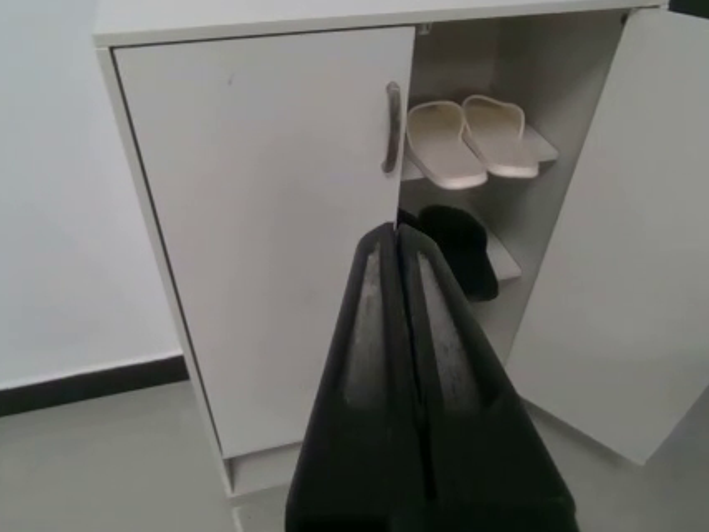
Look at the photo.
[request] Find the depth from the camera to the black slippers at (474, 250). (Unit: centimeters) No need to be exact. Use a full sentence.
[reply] Looking through the camera, the black slippers at (474, 250) are about 82 cm away.
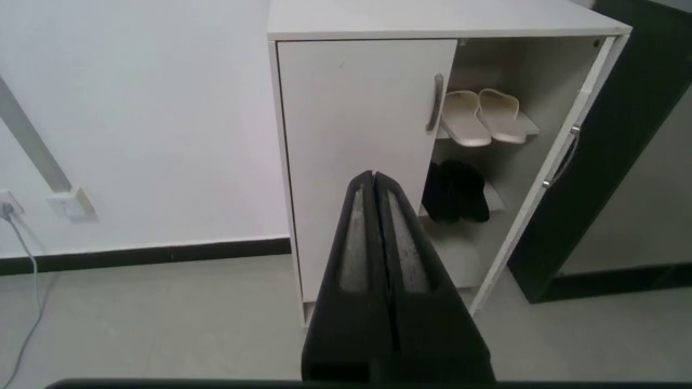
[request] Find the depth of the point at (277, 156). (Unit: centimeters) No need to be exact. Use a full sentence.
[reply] Looking through the camera, the point at (277, 156) is about 87 cm away.
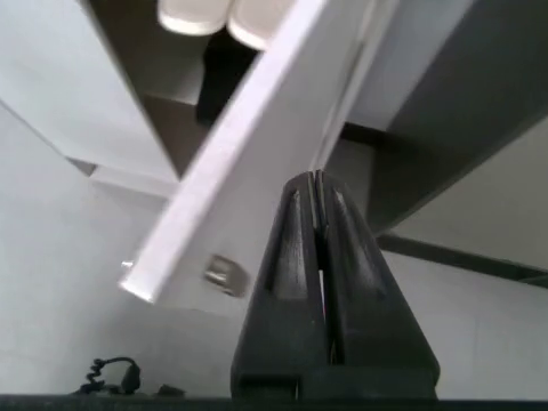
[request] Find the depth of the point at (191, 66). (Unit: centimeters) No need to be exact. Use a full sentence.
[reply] Looking through the camera, the point at (191, 66) is about 66 cm away.
